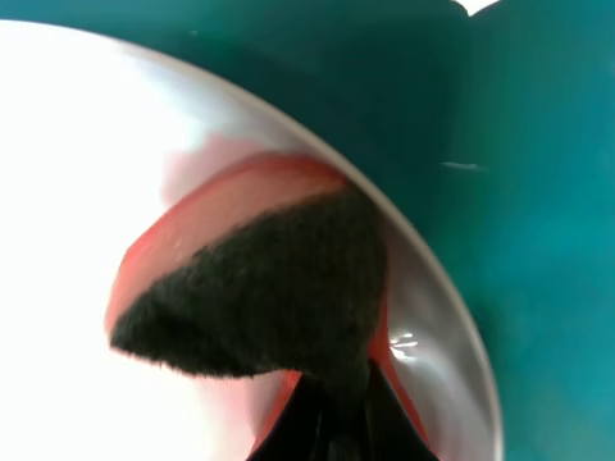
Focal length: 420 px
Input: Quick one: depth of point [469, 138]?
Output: It's roughly 8.6 centimetres from the lens.
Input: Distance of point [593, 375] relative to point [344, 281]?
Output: approx 7.5 centimetres
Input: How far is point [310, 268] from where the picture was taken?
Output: I'd estimate 8.1 centimetres.
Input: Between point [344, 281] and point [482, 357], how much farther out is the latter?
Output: by 2.1 centimetres
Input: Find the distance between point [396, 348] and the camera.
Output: I'd estimate 10.7 centimetres.
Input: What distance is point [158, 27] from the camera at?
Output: Roughly 9.1 centimetres.
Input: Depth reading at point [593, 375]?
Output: 10.1 centimetres from the camera.
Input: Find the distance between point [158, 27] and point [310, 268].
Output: About 6.1 centimetres.
